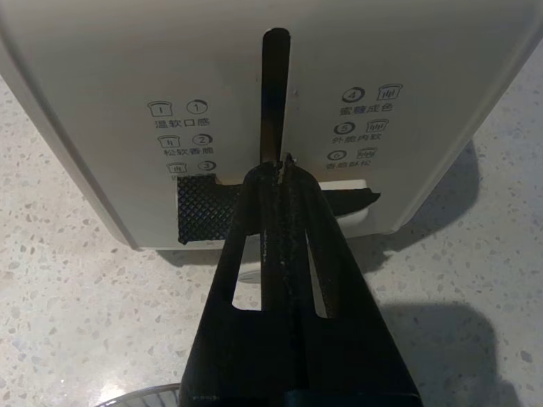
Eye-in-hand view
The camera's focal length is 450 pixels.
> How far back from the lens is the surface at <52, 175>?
Approximately 9.2in
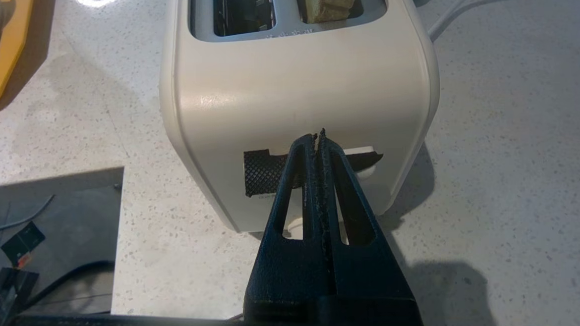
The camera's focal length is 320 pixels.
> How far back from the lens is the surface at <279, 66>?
Approximately 5.3in
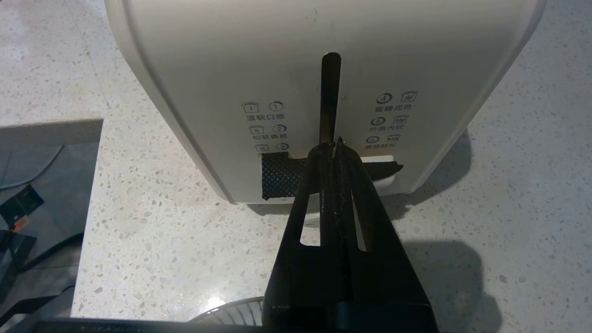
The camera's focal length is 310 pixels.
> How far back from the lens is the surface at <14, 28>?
Approximately 11.6in
